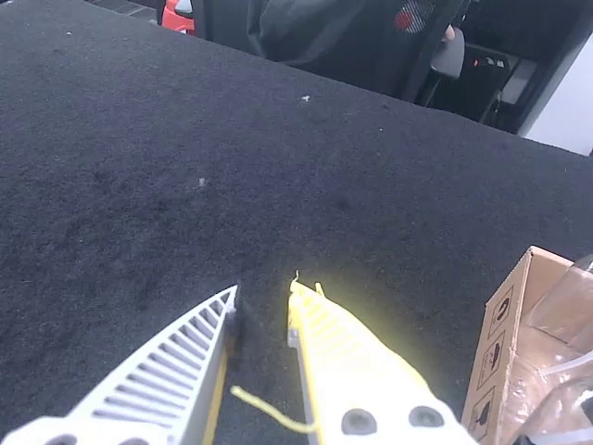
(1) Determine whether the black swivel office chair at column 343, row 38 is located at a distance greater than 220 mm from the camera. (yes/no)
Solution: Yes
(2) What distance is the point at column 211, row 131 from the camera at?
Solution: Approximately 345 mm
(3) From where this photo was taken, how far away is the point at column 230, row 103?
Solution: Approximately 377 mm
(4) Between the point at column 322, row 387 and the point at column 320, row 224, which is at greater depth?
Solution: The point at column 320, row 224
(5) The point at column 89, row 129 and the point at column 121, row 74: which is further from the camera?
Solution: The point at column 121, row 74
(6) Report the depth value at the point at column 574, row 259.
Solution: Approximately 296 mm
(7) How much distance lies between the point at column 574, row 259 and the black swivel office chair at column 343, row 38, point to point?
Solution: Approximately 369 mm
(8) Between the point at column 230, row 103 and the point at column 89, row 129, what's the distance?
Solution: Approximately 119 mm
